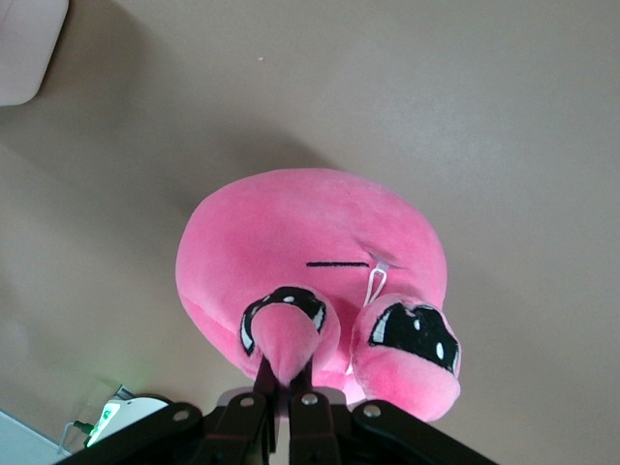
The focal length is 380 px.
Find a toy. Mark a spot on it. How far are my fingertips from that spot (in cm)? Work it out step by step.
Where the fingertips would meet: at (287, 370), depth ~ 16.4 cm
Toy: at (304, 265), depth ~ 20.9 cm
Forward = object depth - fingertip depth = 20.9 - 16.4 = 4.5 cm
Right of the fingertips ~ 0.7 cm
Down from the fingertips ~ -4.2 cm
Distance = sqrt(forward**2 + right**2 + down**2) = sqrt(4.5**2 + 0.7**2 + (-4.2)**2) = 6.2 cm
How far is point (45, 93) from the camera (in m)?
0.511
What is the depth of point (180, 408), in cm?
11.1
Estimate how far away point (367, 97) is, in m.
0.470
